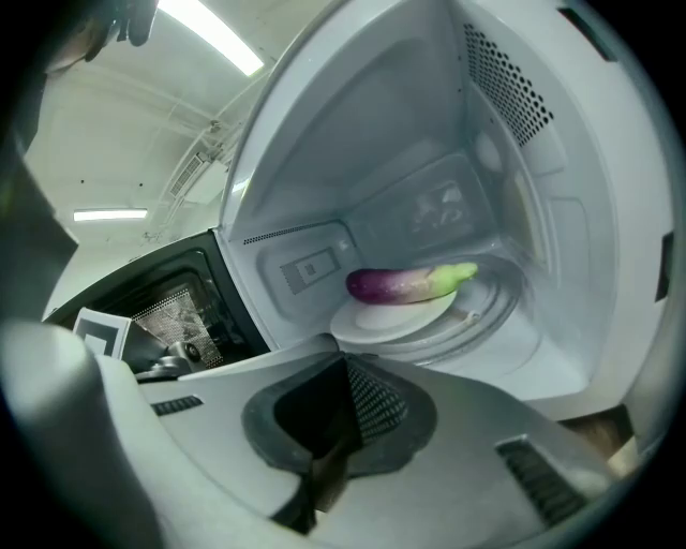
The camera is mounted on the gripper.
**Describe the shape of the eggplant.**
It is long and rounded, like a slightly tapered cylinder.

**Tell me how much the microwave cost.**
can't tell from a photo

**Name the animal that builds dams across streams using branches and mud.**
the beaver

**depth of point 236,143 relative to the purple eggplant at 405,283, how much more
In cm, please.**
about 151.2 cm

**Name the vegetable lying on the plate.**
an eggplant

